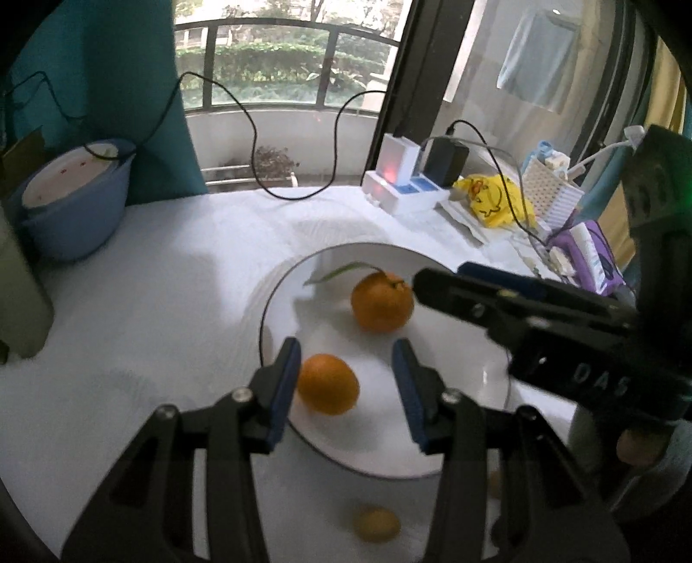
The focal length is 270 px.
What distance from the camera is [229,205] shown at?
10.45 inches

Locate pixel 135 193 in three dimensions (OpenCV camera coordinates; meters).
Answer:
(-0.239, -0.099, 0.223)

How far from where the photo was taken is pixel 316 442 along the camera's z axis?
11.3 cm

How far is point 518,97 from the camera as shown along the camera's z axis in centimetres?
106.2

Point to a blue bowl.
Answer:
(74, 212)

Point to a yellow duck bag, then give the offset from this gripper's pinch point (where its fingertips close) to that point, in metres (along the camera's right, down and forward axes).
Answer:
[498,200], offset (0.201, -0.138, 0.161)

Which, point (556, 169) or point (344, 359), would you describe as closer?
point (344, 359)

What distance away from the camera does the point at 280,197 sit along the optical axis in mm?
286

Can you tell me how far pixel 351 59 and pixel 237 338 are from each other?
6.491ft

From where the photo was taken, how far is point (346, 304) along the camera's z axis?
0.650 feet

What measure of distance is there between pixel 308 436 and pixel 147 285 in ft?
0.566

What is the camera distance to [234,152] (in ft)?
4.765

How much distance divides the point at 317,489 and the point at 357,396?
0.063 m

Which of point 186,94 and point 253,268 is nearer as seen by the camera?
point 253,268

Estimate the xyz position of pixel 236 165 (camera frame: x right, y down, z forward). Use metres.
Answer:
(-0.700, -0.751, 1.526)

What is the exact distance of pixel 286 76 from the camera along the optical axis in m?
1.341

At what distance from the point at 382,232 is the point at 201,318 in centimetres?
20.1

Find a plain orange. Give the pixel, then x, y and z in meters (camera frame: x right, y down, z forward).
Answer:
(328, 384), at (-0.008, 0.053, 0.127)

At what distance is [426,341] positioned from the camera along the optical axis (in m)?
0.192

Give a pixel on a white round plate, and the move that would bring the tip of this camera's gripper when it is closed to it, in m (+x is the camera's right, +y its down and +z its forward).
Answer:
(382,426), offset (0.024, 0.055, 0.014)

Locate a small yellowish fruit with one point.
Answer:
(376, 524)
